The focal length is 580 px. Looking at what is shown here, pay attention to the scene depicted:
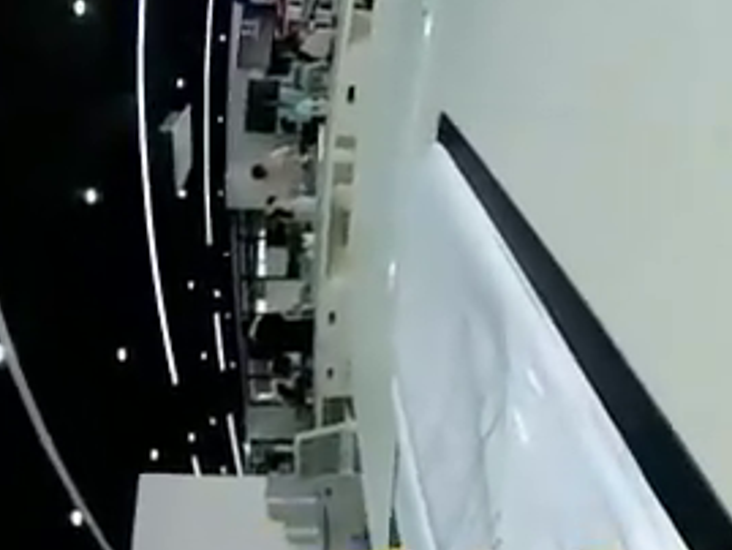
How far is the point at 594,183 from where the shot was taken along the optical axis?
0.15 meters

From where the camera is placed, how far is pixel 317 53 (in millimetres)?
4366

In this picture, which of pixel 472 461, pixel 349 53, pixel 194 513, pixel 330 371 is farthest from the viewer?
pixel 194 513

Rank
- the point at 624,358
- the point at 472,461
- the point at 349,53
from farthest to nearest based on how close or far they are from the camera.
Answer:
the point at 349,53 > the point at 472,461 > the point at 624,358

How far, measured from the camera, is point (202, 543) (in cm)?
412.7

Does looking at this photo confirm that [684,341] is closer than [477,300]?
Yes

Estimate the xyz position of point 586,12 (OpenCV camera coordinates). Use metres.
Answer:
(0.065, -0.084, 0.157)

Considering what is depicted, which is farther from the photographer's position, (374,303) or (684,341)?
(374,303)

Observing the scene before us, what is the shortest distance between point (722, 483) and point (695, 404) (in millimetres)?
18

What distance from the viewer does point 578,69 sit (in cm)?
16.3

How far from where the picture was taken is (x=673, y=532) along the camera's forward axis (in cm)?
10.1

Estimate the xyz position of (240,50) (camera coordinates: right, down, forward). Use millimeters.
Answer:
(-1215, -2051, 4950)

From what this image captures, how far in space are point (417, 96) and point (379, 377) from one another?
329mm

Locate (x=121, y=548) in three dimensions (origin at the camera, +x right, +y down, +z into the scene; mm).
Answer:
(-2191, 2230, 4190)

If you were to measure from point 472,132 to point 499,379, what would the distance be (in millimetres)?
137

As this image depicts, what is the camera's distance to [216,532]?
4188mm

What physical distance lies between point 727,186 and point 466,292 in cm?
16.9

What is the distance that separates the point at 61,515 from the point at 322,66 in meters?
3.85

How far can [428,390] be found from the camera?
32.8 cm

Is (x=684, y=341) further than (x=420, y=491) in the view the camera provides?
No

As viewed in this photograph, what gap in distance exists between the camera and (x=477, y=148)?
27.4 centimetres

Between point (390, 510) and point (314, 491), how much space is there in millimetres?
3322

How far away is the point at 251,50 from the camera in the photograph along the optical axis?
194.08 inches
